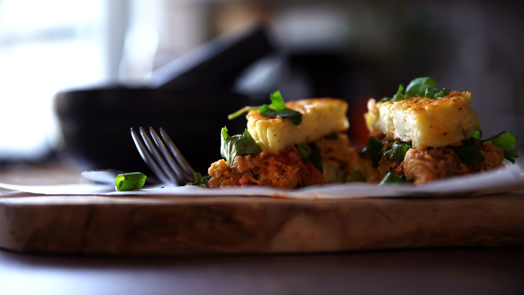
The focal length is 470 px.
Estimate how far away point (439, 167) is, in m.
0.246
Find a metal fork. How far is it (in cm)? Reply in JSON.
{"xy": [165, 161], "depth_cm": 29.8}
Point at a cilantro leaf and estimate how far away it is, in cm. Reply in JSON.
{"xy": [272, 109], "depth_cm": 29.5}
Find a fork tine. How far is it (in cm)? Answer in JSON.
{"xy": [148, 158], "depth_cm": 29.3}
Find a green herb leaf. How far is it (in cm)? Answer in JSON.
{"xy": [237, 145], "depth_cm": 27.1}
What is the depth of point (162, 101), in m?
0.366
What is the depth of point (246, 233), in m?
0.223
